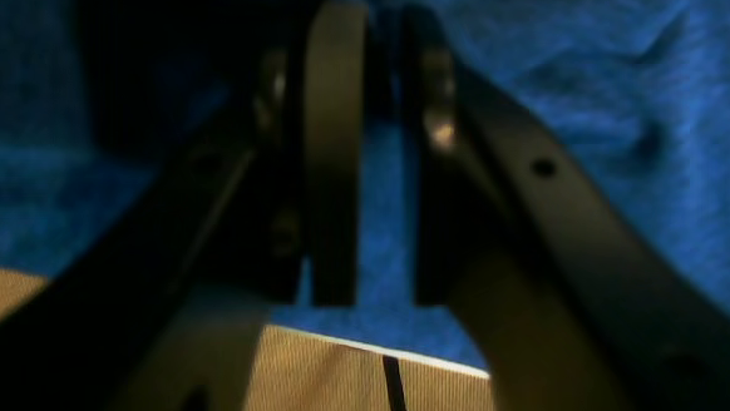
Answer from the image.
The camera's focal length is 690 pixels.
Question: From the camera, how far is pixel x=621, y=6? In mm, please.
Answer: 127 mm.

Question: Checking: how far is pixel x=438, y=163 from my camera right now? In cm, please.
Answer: 8.2 cm.

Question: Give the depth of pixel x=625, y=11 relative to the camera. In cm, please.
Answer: It's roughly 12.7 cm from the lens.

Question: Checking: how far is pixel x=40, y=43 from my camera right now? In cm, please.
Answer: 12.2 cm.

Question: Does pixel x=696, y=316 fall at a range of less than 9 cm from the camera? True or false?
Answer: True

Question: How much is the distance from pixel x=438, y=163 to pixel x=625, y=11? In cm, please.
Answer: 6.9 cm or so.

